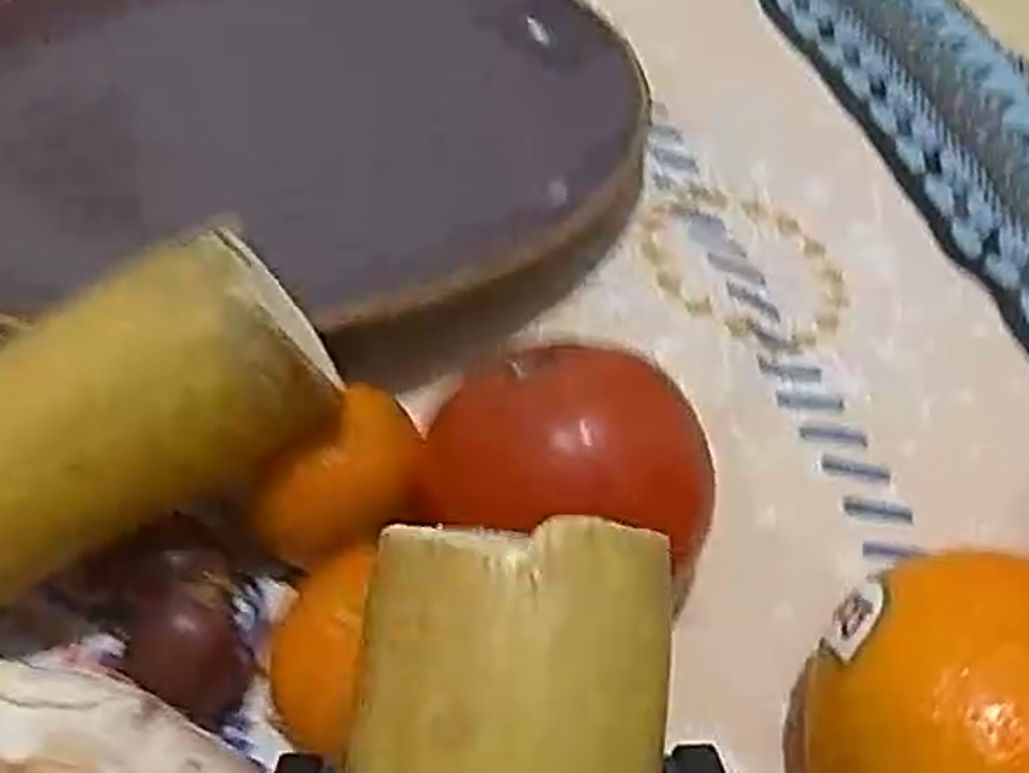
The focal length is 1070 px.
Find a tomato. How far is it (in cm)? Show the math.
Position in the image: (534, 435)
Endpoints: (435, 416), (713, 474)
Size in the image = sqrt((713 - 435)^2 + (474 - 416)^2) = 284 px
Real size: about 4.5 cm
Depth = focal length * real size / size in the image = 1070 * 4.5 / 284 = 17.0 cm
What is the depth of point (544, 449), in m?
0.160
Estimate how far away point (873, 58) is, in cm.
29.6
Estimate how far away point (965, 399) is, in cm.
22.6
